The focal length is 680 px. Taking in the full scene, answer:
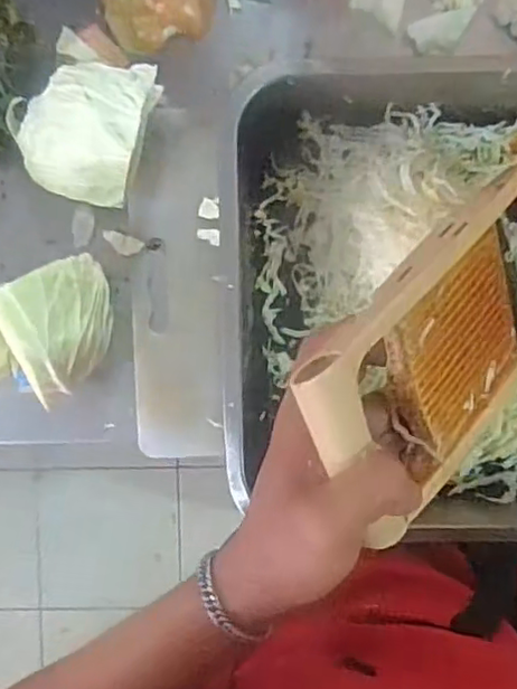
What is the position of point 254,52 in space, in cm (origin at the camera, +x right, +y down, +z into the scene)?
(-0.2, -23.6, 57.2)

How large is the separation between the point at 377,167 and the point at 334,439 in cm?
29.2

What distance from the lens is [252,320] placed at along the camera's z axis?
53.7cm

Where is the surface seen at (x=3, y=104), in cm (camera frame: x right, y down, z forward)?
(-19.1, -17.8, 53.1)

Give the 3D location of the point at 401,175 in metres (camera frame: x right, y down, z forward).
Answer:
(0.105, -0.122, 0.504)

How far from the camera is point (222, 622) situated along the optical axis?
30.7 cm

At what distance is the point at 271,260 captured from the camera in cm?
54.5

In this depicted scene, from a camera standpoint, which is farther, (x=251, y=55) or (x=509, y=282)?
(x=251, y=55)

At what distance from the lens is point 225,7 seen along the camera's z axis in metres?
0.57

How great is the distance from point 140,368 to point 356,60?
0.31 m

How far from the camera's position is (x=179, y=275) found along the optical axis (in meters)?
0.57

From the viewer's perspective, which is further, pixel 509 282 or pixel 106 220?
pixel 106 220

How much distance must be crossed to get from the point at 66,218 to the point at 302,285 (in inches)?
8.05

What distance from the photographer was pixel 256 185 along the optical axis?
0.54 m

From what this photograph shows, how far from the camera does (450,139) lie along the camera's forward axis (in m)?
0.54

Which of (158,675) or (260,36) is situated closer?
(158,675)

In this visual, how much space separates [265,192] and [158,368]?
0.557 feet

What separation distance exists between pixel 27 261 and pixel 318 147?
10.18 inches

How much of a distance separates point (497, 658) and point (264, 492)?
0.18 metres

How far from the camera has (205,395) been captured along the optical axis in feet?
1.95

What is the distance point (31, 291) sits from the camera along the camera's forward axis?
0.53 metres
